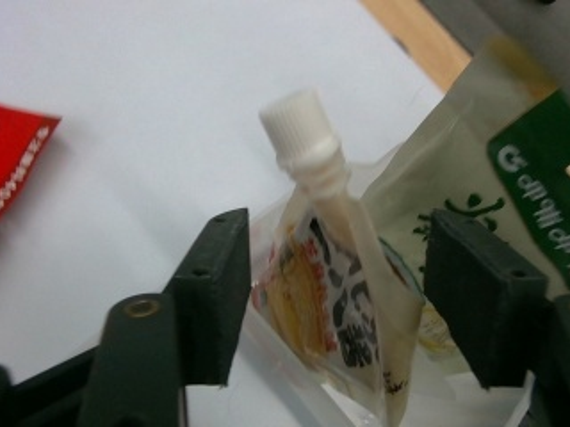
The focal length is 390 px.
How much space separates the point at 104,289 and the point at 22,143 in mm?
97

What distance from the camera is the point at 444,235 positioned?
0.299ft

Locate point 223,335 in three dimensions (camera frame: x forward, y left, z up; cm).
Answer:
(7.5, 1.2, -2.4)

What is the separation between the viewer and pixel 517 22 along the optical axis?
1370 mm

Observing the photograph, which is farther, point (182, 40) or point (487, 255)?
point (182, 40)

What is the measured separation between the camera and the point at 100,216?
0.240 meters

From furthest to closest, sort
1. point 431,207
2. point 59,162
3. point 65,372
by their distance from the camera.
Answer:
point 59,162 → point 431,207 → point 65,372

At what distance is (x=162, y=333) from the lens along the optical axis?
62mm

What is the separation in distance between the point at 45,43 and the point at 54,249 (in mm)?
147

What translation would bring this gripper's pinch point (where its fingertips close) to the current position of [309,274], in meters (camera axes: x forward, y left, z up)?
(0.022, 0.006, -0.015)

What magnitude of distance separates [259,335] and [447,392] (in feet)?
0.365

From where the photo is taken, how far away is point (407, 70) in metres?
0.336

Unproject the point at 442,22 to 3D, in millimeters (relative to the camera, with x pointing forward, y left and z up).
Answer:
(1283, -538, 653)

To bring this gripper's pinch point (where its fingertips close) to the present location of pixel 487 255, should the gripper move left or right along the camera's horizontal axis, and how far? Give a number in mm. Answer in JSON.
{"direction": "right", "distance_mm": 26}

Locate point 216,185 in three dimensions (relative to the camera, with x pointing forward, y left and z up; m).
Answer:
(0.262, 0.045, 0.018)

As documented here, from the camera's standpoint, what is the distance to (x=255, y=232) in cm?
25.5

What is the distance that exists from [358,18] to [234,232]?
321mm

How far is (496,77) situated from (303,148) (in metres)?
0.087

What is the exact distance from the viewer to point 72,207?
0.238 m

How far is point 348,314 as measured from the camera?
121 mm

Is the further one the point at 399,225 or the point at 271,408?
the point at 271,408

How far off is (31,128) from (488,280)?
255 mm

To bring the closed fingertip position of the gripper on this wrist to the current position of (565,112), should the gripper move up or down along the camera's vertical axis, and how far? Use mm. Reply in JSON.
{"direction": "up", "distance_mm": 39}

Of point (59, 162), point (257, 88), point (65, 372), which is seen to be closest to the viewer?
point (65, 372)

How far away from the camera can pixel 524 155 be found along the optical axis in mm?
144

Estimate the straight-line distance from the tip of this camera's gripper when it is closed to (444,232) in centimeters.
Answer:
3.1
